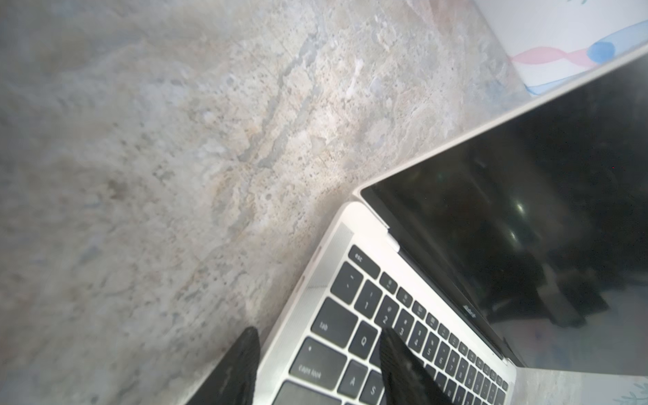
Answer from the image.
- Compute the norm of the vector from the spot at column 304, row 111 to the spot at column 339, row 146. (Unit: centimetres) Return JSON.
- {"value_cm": 2.5}
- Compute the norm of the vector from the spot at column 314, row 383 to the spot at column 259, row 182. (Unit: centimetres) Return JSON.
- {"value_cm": 9.3}
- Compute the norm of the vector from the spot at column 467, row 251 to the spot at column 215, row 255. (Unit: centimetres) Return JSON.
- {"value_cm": 13.3}
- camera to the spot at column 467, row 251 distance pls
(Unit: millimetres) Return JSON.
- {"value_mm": 134}
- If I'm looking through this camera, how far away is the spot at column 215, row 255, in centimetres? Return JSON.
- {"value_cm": 9.1}
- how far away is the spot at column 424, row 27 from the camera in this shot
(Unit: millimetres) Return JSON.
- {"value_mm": 165}
